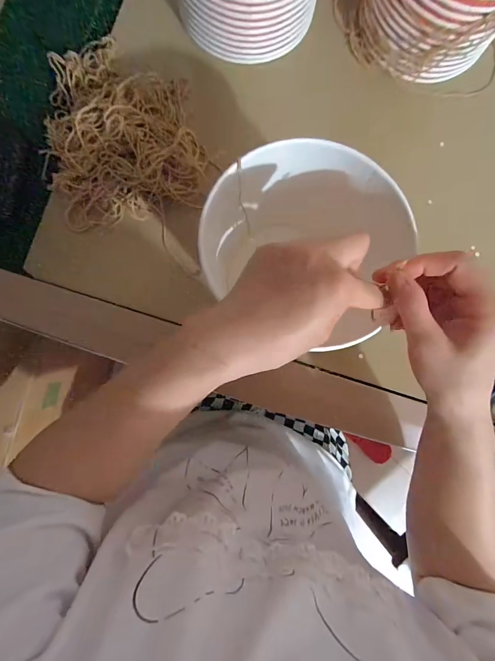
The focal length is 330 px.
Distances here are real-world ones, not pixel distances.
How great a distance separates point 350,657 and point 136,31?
1.995 feet

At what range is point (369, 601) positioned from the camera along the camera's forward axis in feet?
0.780

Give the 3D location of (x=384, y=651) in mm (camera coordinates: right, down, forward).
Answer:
(87, 205, 208)

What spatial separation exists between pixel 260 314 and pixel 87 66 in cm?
38.6

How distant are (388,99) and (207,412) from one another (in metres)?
0.484

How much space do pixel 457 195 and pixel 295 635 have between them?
46.7 centimetres

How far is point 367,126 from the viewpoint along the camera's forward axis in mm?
432

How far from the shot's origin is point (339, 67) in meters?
0.413

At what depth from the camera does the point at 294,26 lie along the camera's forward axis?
39.6cm

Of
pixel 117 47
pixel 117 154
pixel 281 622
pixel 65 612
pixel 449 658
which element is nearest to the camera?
pixel 65 612

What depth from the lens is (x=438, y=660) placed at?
218 mm

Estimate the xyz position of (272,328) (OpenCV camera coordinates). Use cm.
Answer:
(1.5, -0.1, 20.4)

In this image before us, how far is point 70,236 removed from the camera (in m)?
0.371

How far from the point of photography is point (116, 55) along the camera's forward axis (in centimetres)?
37.6

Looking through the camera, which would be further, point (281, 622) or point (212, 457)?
point (212, 457)

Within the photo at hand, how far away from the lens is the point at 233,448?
0.388 m

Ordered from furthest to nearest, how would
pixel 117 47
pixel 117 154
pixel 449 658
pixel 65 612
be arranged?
pixel 117 47, pixel 117 154, pixel 449 658, pixel 65 612

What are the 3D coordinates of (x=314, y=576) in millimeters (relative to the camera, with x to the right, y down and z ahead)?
(49, 180, 239)

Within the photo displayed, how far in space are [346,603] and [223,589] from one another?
0.094 m

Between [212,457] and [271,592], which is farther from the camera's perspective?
[212,457]

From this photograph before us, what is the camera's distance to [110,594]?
186mm

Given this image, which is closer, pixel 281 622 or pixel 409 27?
pixel 281 622

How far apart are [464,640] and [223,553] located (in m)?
0.188
